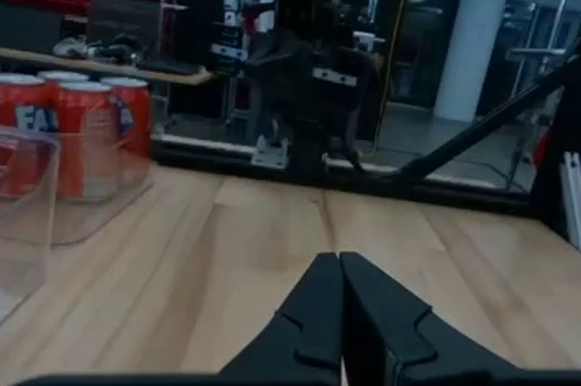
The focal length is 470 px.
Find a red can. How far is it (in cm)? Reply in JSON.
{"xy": [85, 112], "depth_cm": 46.8}
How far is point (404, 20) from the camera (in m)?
4.674
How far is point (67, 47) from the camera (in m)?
2.393
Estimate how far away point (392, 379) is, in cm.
6.4
